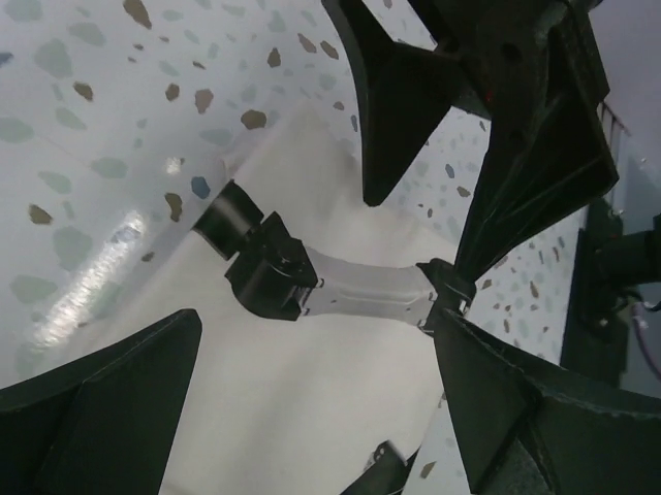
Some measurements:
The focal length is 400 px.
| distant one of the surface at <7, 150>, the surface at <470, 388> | The surface at <7, 150>. |
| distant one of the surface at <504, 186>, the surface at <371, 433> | The surface at <371, 433>. |
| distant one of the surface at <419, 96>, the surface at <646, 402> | The surface at <419, 96>. |
